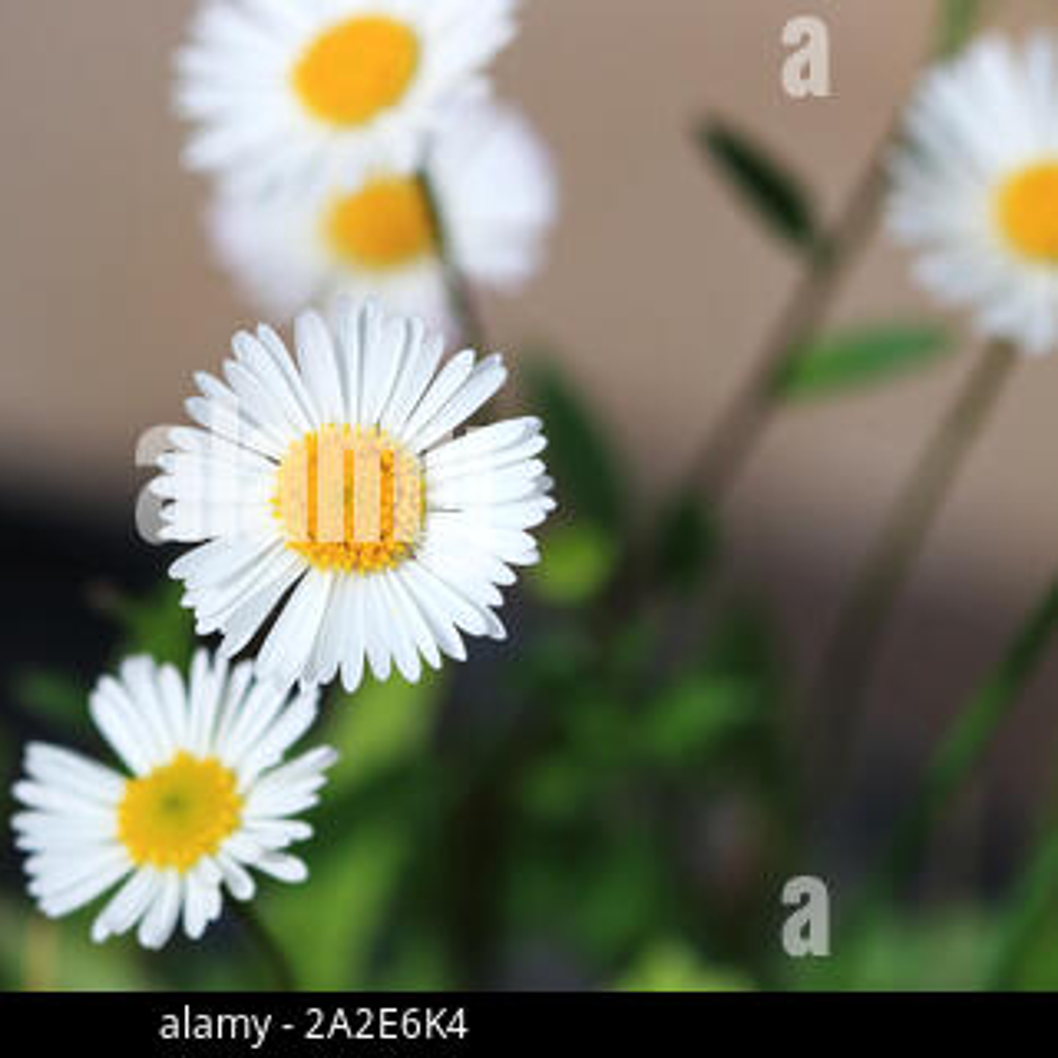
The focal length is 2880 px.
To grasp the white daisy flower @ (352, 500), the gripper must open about 1.9 centimetres.
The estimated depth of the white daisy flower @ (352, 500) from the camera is 14.9 centimetres.
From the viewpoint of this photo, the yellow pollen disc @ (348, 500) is 14.9 centimetres away.
